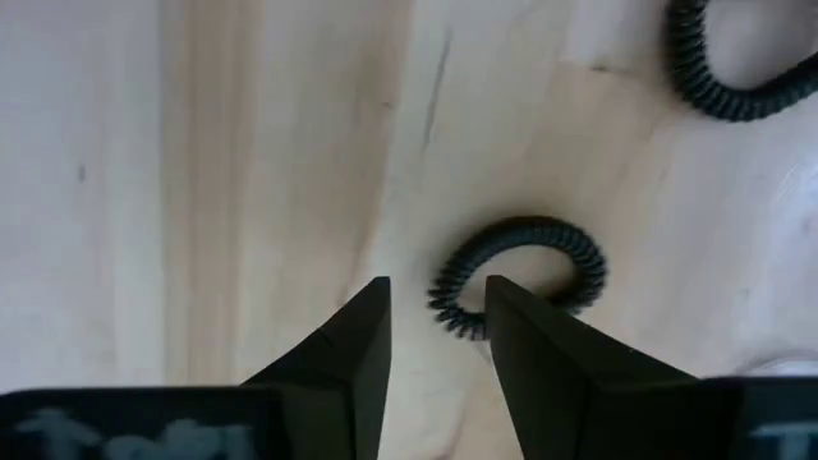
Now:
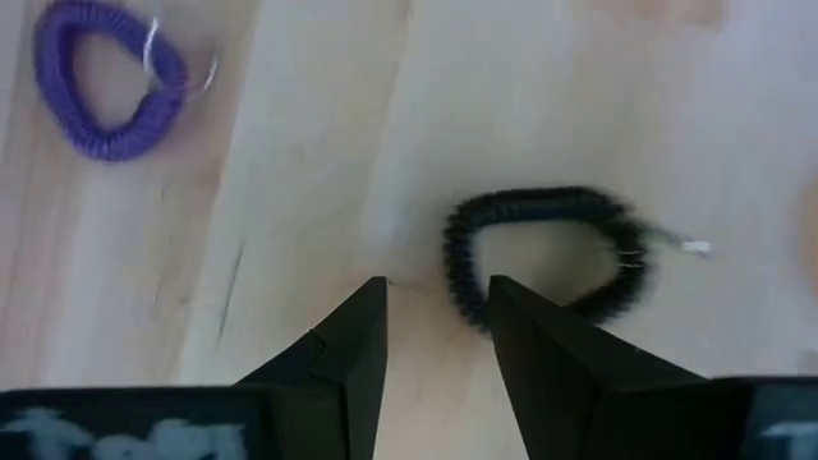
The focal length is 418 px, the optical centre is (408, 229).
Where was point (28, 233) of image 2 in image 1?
[224, 43]
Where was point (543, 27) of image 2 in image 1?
out of view
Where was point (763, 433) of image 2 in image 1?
on the gripper
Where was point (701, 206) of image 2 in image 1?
out of view
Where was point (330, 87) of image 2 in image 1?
out of view
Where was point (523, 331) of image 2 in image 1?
on the gripper
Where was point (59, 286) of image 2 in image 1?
[268, 101]
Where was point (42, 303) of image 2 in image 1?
[252, 120]
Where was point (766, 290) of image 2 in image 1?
out of view
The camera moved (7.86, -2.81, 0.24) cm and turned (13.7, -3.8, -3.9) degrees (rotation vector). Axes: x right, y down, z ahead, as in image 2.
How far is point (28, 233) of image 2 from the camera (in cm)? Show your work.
Match in image 1: (224, 43)
Lens distortion: small
With the camera's turn undone = (224, 43) rotated by (-13.7, 3.8, 3.9) degrees = (277, 146)
Parallax in x = 277 − 28 = 249 px
Pixels from centre = 277 − 408 = -131 px
Depth = (focal length × move right − pixels from centre × move ahead) / parallax = (418 × 7.86 − (-131) × 0.24) / 249 = (3285.48 − (-31.44)) / 249 = 3316.92 / 249 = 13.3 cm
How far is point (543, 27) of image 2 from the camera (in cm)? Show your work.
Match in image 1: out of view, so can't triangulate
Estimated depth ≈ 11.4 cm
